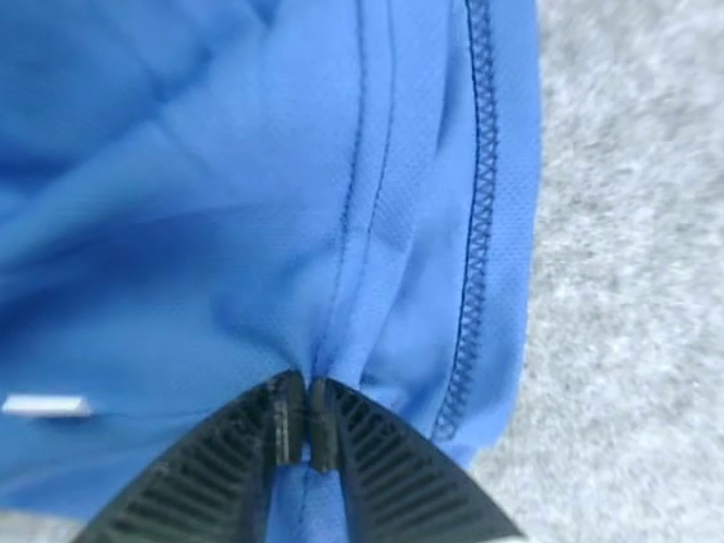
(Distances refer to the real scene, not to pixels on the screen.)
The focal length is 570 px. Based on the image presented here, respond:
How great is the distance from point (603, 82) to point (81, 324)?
13.2 cm

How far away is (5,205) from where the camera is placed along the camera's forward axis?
0.129 meters

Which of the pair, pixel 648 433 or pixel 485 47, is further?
pixel 648 433

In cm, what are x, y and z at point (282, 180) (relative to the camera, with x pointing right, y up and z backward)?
(-1.8, 2.0, -12.8)

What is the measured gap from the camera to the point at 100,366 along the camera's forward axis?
132 millimetres

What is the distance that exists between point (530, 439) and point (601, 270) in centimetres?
4.6

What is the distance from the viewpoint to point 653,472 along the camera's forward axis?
14.5cm

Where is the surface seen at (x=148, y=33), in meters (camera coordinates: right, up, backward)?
(-0.046, 0.052, -0.126)

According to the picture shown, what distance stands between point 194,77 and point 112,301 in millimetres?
54

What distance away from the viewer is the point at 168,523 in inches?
3.26

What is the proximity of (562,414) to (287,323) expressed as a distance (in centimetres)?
7.3

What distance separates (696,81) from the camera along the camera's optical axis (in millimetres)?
132

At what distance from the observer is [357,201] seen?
0.127 metres

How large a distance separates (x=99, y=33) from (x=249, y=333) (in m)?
0.074

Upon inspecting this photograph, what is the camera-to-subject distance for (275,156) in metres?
0.127

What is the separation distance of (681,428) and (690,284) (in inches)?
1.43

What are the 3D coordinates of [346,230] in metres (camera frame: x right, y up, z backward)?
(-0.004, 0.009, -0.128)

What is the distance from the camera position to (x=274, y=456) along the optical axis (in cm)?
11.1

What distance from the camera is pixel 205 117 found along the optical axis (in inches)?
4.93
